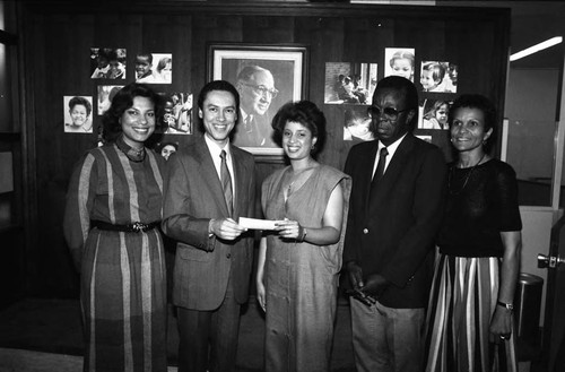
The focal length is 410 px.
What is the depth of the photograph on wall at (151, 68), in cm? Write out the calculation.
Edges: (135, 68), (171, 68)
True size ≈ 33.6 cm
Apparent size = 171 − 135 = 36 px
Depth = focal length × true size / apparent size = 410 × 33.6 / 36 = 382.7 cm
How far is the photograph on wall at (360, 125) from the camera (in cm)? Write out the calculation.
Edges: (358, 106), (358, 141)
True size ≈ 32.2 cm
Apparent size = 141 − 106 = 35 px
Depth = focal length × true size / apparent size = 410 × 32.2 / 35 = 377.2 cm
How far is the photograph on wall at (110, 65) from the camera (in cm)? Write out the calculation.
Edges: (90, 63), (126, 63)
True size ≈ 32.4 cm
Apparent size = 126 − 90 = 36 px
Depth = focal length × true size / apparent size = 410 × 32.4 / 36 = 369.0 cm
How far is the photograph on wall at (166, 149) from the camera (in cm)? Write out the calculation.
Edges: (162, 157), (177, 143)
True size ≈ 19.4 cm
Apparent size = √((177 − 162)² + (157 − 143)²) = 21 px
Depth = focal length × true size / apparent size = 410 × 19.4 / 21 = 378.8 cm
